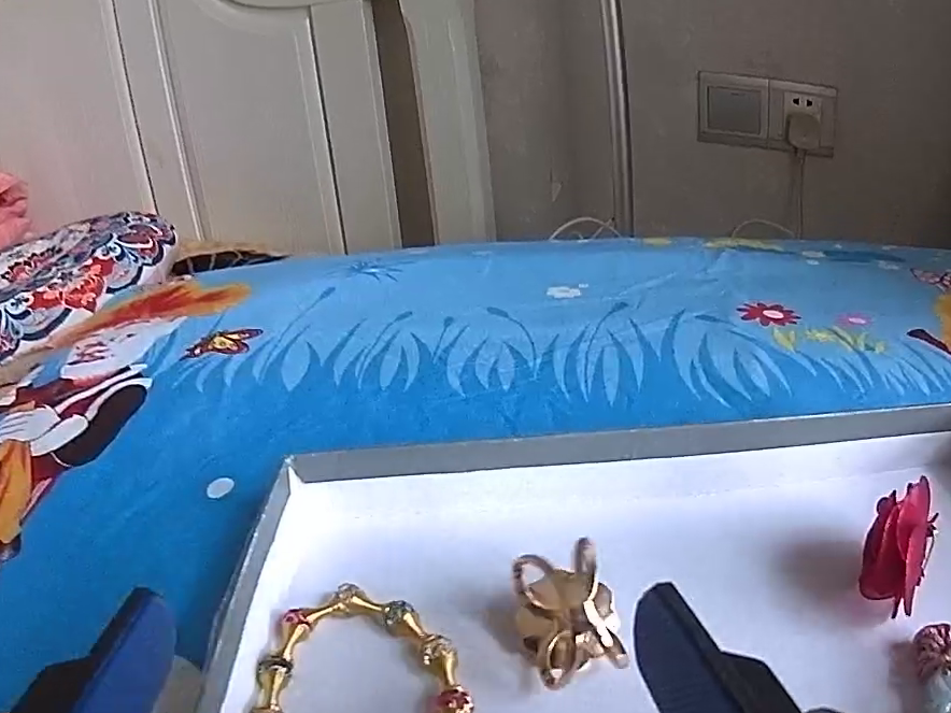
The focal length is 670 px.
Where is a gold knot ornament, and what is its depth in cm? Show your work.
Location: (564, 612)
Edge pixels: (515, 628), (614, 600)
Size in the image = sqrt((614 - 515)^2 + (628 - 600)^2) = 103 px
Physical size ≈ 3.1 cm
Distance = focal length * physical size / size in the image = 670 * 3.1 / 103 = 20.2 cm
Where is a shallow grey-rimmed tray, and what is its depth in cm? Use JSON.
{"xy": [235, 607], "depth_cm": 18.7}
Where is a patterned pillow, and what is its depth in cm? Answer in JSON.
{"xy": [42, 283], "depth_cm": 62.1}
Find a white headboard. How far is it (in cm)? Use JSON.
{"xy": [150, 36], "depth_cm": 79.1}
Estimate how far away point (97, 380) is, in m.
0.379
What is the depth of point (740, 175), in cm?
69.4
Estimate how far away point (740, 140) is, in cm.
67.1
